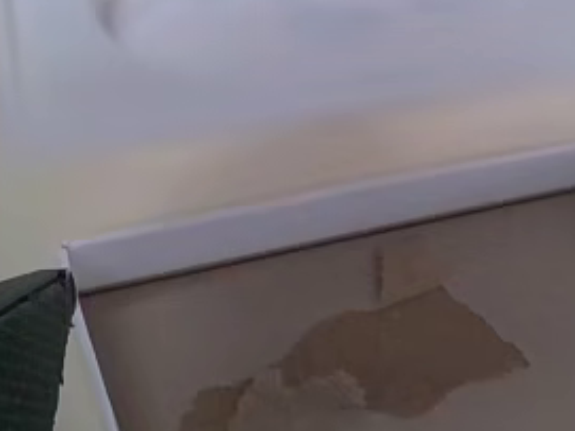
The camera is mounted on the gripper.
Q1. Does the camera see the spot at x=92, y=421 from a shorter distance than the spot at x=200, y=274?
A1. Yes

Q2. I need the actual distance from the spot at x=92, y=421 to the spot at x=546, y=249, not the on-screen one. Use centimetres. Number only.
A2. 12.7

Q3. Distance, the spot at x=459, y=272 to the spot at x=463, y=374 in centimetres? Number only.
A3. 3.0

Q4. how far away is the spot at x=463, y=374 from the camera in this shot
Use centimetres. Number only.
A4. 19.8

